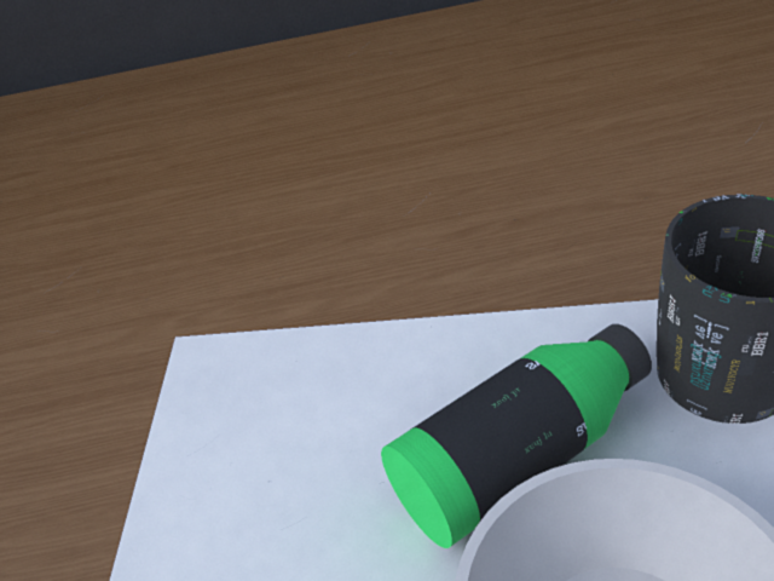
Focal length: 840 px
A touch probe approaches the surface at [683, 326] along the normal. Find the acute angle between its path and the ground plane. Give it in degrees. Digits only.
1
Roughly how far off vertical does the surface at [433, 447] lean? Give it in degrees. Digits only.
89
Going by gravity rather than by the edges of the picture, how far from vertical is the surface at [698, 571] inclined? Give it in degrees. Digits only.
33
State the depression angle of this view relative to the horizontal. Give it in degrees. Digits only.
42
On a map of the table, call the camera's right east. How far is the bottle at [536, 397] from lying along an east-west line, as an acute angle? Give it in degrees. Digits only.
35
